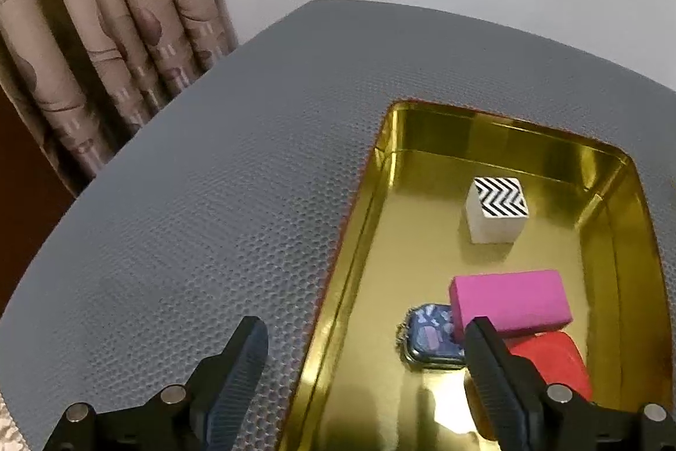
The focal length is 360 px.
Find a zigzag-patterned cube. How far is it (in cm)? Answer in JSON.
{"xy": [499, 204], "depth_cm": 20.7}
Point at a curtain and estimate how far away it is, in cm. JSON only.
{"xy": [95, 9], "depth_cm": 39.9}
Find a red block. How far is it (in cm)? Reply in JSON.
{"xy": [554, 361], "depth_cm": 13.4}
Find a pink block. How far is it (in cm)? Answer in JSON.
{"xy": [510, 303], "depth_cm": 15.8}
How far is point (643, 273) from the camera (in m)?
0.17
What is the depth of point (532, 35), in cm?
39.2
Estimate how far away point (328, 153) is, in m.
0.28
